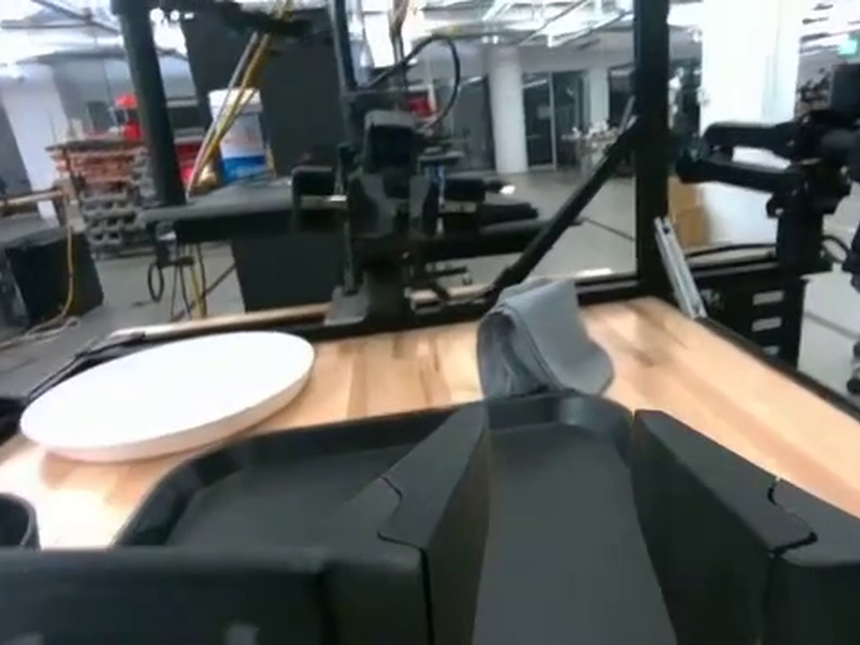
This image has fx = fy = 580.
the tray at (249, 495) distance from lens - 17 inches
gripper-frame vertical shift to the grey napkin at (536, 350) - Down 6 inches
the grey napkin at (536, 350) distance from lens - 21 inches
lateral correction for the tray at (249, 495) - Left
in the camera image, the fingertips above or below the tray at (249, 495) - Above
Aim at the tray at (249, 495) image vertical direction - Down
